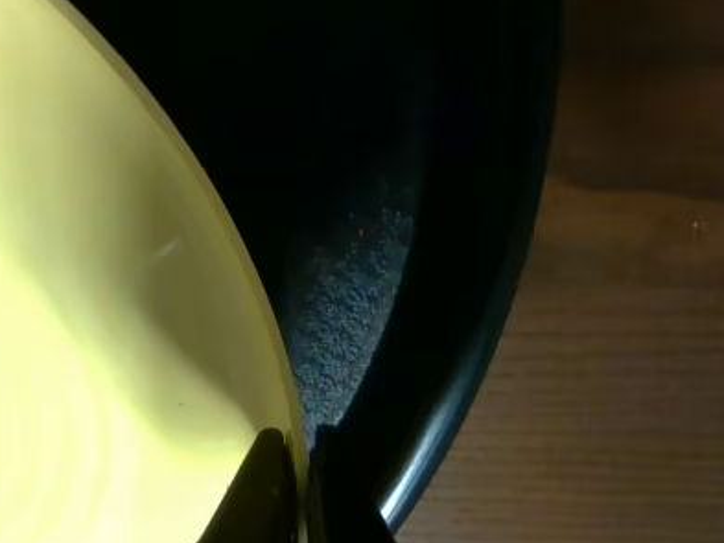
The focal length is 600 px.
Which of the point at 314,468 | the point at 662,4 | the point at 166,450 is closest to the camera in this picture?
the point at 314,468

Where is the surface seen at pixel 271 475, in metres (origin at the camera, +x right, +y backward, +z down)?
(-0.012, -0.076, 0.026)

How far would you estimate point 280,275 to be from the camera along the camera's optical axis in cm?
12.7

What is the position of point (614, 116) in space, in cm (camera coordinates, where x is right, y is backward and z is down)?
(5.2, -13.1, -3.2)

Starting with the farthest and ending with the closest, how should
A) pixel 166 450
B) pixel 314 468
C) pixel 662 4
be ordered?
pixel 662 4 → pixel 166 450 → pixel 314 468

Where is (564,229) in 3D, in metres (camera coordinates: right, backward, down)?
(0.044, -0.137, -0.009)

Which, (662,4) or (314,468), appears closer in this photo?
(314,468)

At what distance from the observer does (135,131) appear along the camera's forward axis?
0.293 feet

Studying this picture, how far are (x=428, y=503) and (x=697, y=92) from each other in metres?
0.112

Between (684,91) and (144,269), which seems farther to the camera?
(684,91)

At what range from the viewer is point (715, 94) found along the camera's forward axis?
13.2cm

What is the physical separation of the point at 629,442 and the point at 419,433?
6.4 centimetres

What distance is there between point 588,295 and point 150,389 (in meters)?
0.099

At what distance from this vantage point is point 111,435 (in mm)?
101

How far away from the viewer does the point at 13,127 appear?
87 mm

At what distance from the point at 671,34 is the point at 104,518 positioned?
146 millimetres

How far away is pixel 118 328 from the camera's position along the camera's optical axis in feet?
0.315

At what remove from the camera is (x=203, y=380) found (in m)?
0.098

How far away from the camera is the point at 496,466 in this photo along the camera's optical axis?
15.4 cm

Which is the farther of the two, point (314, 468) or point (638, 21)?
point (638, 21)

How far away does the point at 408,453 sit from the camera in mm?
125

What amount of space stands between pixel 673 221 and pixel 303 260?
3.24 inches

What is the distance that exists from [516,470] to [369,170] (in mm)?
86
